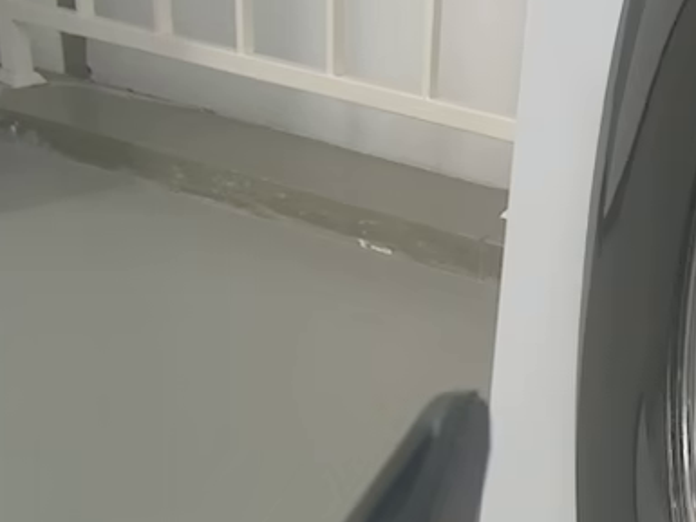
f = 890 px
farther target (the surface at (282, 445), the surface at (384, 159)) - The surface at (384, 159)
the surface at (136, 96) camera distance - 1.76 m
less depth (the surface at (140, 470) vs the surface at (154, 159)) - The surface at (140, 470)
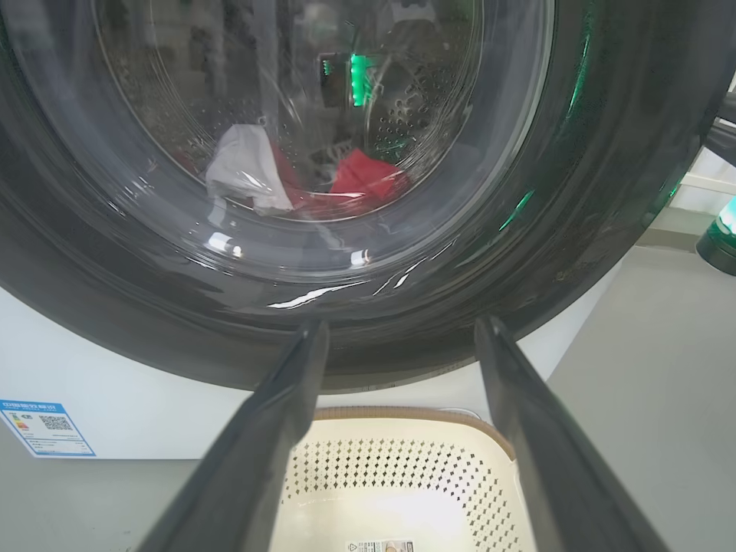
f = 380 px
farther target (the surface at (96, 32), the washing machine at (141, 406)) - The washing machine at (141, 406)
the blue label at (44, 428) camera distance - 0.43 m
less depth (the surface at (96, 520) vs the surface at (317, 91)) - The surface at (317, 91)
